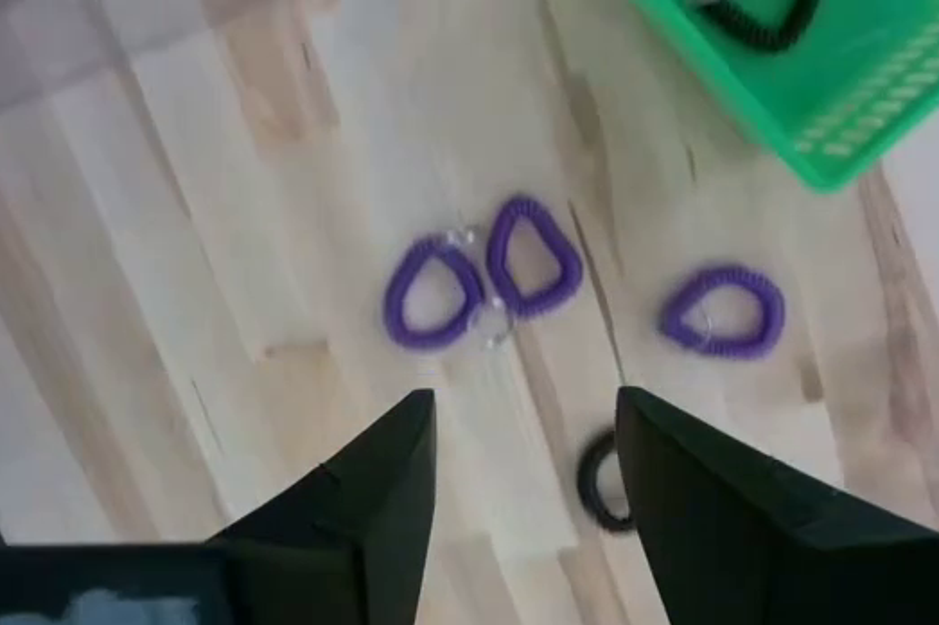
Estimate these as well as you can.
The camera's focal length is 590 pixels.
### The black spring keychain at (769, 38) lands on which side, right or left, if the image is flipped side-to-side?
left

### Trimming the picture strip by strip from its bottom, does the purple keychain at (749, 347) survive longer than the black spring keychain at (769, 38)?
no

